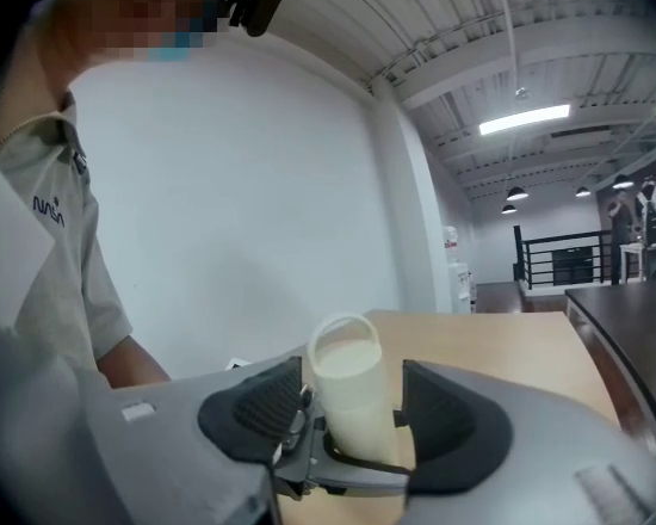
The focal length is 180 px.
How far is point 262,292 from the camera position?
709 millimetres

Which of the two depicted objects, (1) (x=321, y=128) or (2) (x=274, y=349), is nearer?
(2) (x=274, y=349)

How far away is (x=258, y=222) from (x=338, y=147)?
2.532 ft

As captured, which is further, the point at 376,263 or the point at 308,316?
the point at 376,263

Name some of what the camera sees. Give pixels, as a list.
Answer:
- cup (351,389)

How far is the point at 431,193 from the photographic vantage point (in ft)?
4.777

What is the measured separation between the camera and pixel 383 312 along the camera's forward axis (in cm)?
104.9

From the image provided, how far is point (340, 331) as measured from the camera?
0.880m

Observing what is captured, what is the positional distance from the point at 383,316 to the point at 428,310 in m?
0.597

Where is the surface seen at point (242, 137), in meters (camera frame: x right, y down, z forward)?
(-0.394, -0.560, 0.700)

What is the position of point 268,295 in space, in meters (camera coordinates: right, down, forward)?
(-0.243, 0.132, 0.723)

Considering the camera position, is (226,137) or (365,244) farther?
(365,244)

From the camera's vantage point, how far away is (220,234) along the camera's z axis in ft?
2.062

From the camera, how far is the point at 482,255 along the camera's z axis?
399.8 centimetres

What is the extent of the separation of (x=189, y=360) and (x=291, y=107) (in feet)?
4.284

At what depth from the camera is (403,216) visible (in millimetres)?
1360

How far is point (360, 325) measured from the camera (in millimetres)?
896

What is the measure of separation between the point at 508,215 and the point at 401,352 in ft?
18.563
